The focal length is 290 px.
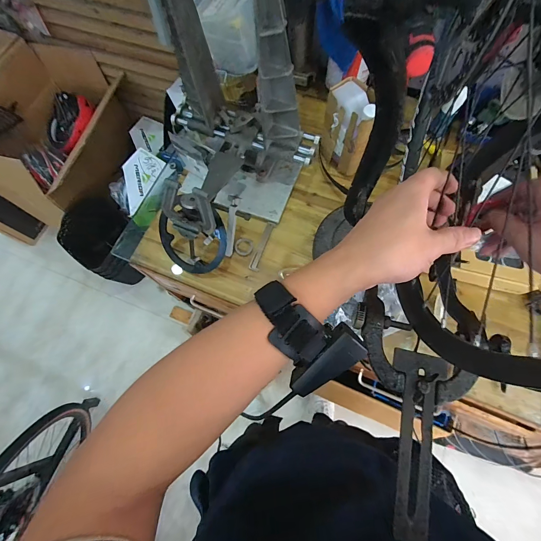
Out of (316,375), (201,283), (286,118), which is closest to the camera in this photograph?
(316,375)

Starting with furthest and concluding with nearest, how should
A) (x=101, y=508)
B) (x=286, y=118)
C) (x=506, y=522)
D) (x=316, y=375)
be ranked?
(x=506, y=522) → (x=286, y=118) → (x=316, y=375) → (x=101, y=508)

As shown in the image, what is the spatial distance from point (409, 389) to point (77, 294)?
185.6 centimetres

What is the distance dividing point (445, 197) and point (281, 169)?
0.559 metres

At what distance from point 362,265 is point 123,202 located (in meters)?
1.358

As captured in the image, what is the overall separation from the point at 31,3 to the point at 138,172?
0.819 metres

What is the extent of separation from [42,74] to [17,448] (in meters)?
1.667

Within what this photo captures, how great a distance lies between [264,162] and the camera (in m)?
0.779

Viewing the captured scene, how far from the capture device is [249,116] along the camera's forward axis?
2.241 feet

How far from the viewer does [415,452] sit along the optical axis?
0.259 metres

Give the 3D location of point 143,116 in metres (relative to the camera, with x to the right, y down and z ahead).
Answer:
(-0.698, -0.845, 1.583)

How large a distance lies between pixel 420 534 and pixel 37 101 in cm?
197.8

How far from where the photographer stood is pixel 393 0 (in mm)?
227

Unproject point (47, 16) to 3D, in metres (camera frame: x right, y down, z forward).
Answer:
(-0.966, -1.101, 1.253)

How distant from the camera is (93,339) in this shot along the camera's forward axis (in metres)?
1.574

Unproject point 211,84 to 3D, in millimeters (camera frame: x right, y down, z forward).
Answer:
(-126, -400, 620)

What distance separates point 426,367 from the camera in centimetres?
28.2

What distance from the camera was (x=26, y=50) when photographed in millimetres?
1371

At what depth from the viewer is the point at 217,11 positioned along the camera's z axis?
2.359ft

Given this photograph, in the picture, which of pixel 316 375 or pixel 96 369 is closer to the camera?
pixel 316 375

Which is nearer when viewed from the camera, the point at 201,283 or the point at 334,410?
the point at 201,283

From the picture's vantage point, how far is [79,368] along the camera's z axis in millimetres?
1516

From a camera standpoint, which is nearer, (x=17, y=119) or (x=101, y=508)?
(x=101, y=508)
